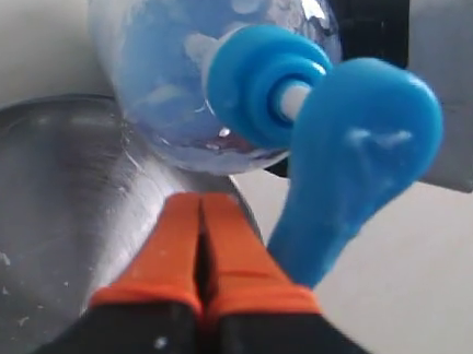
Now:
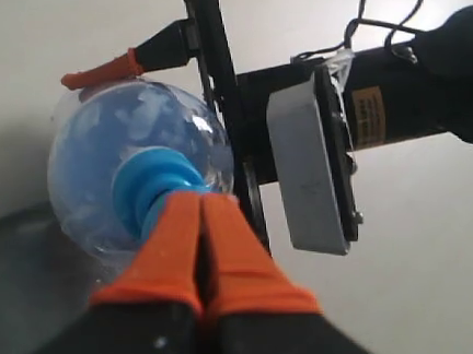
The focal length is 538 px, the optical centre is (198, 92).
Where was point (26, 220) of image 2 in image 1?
[48, 111]
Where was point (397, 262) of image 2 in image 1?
[427, 213]
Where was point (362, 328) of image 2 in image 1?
[384, 275]
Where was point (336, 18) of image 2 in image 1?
out of view
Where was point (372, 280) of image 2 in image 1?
[400, 228]
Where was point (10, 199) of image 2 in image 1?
[30, 86]
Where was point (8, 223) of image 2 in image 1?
[27, 111]
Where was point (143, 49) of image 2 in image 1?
out of view
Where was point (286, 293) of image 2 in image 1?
on the gripper
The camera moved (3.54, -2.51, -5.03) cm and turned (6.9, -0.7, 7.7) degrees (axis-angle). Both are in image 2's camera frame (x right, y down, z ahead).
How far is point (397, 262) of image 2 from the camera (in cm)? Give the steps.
Same point in image 1: (427, 213)
Lens distortion: small
Corrected for the turn = (427, 213) rotated by (-6.9, 0.7, -7.7) degrees = (461, 250)
Shift in x = 461 - 397 = 64 px
Pixels from centre = 461 - 198 = 263 px
Depth = (focal length * move right - pixels from centre * move ahead) / shift = (538 * 3.54 - 263 * (-5.03)) / 64 = (1904.52 - (-1322.89)) / 64 = 3227.41 / 64 = 50.4 cm
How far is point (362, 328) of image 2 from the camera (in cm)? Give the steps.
Same point in image 1: (384, 275)
Lens distortion: small
Corrected for the turn = (384, 275) rotated by (-6.9, 0.7, -7.7) degrees = (429, 322)
Shift in x = 429 - 362 = 67 px
Pixels from centre = 429 - 198 = 231 px
Depth = (focal length * move right - pixels from centre * move ahead) / shift = (538 * 3.54 - 231 * (-5.03)) / 67 = (1904.52 - (-1161.93)) / 67 = 3066.45 / 67 = 45.8 cm
